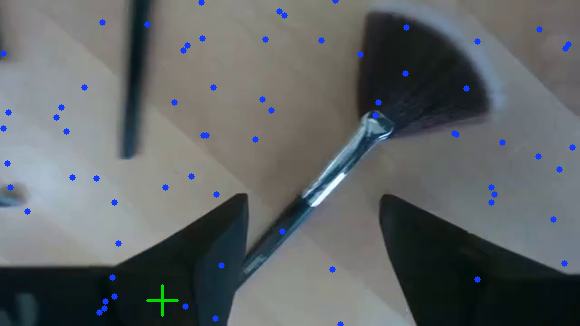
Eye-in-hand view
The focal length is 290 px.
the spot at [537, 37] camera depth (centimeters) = 8.8
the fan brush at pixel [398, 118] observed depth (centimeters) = 10.4
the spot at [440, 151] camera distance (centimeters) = 10.5
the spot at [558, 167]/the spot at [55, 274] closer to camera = spot at [55, 274]
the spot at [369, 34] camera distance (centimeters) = 9.8
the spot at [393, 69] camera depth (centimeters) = 9.9
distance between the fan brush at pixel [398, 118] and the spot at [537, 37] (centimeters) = 4.6
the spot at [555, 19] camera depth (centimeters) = 8.6
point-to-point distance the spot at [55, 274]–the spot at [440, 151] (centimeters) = 10.9
